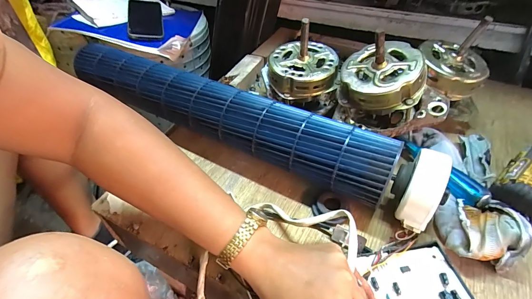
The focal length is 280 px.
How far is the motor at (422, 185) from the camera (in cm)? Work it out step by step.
Edge pixels: (437, 151), (403, 227)
Physical span ≈ 9.7 cm
Span in the image = √((437 − 403)² + (227 − 151)²) = 83 px
Depth = focal length × physical span / span in the image = 280 × 9.7 / 83 = 32.7 cm
